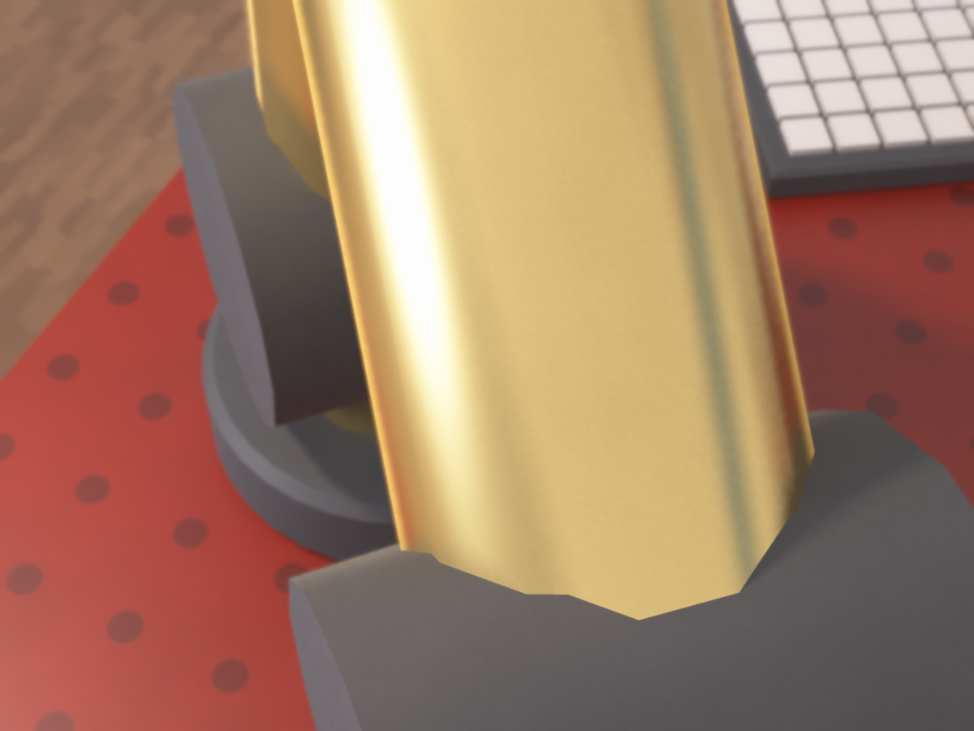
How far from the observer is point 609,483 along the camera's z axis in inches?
9.59

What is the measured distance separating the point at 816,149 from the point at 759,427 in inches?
13.95

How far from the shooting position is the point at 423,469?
259 mm

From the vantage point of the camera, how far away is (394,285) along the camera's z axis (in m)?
0.26

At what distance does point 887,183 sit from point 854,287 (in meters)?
0.05

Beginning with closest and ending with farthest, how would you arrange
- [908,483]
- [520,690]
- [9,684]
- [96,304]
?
[520,690] < [908,483] < [9,684] < [96,304]

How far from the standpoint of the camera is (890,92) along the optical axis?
0.61 m

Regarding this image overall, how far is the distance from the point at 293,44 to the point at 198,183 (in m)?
0.10

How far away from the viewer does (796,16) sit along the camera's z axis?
0.63 m

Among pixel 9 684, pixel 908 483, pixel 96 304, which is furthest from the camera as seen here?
pixel 96 304

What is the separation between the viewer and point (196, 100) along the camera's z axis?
407mm

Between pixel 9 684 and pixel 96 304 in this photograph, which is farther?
pixel 96 304

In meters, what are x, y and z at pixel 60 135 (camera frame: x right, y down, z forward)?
(-0.404, -0.218, 1.448)

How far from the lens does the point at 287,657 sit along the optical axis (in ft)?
1.54

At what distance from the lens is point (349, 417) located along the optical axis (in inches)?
18.58

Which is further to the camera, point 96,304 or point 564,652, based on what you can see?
point 96,304

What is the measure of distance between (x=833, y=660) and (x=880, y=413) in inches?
11.92

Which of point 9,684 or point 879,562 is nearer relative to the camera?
point 879,562

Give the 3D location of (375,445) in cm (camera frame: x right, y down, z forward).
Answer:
(-3.5, 2.5, 47.5)

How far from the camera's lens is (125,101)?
4.849 ft

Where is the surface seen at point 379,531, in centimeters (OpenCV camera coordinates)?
(-3.3, 5.1, 46.7)

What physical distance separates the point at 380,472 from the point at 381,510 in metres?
0.01

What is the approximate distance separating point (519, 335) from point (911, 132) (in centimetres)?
39.1
